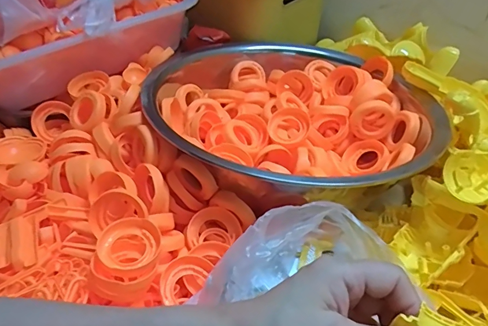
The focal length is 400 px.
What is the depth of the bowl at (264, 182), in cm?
57.3
